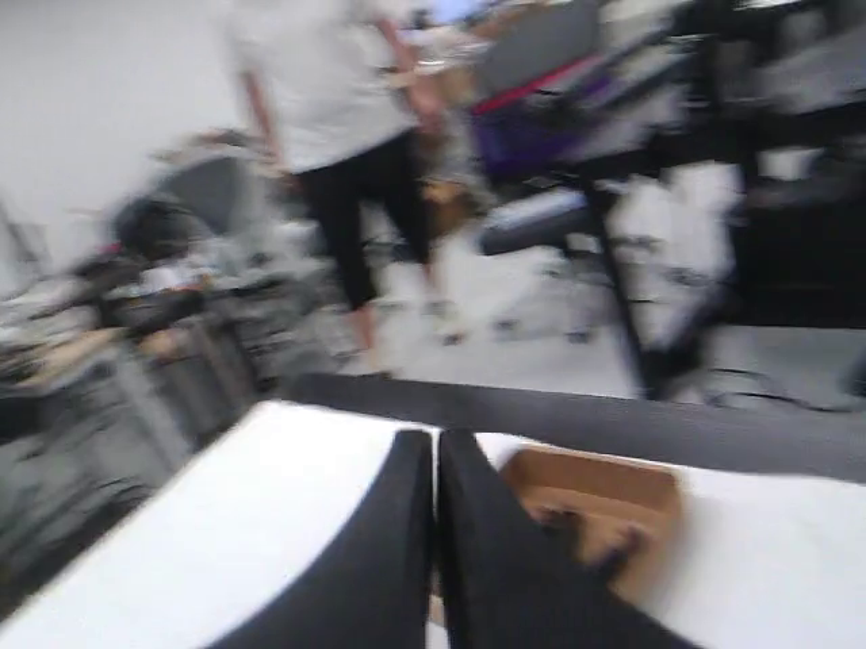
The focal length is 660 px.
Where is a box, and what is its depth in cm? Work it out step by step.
Pixel: (617, 494)
Endpoints: (549, 449), (665, 550)
Size in the image = sqrt((665 - 549)^2 + (550 - 449)^2) = 154 px
True size ≈ 12.3 cm
Distance from the camera = focal length * true size / size in the image = 660 * 12.3 / 154 = 52.7 cm
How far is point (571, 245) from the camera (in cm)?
240.1
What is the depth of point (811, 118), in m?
1.144
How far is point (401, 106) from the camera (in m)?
1.926
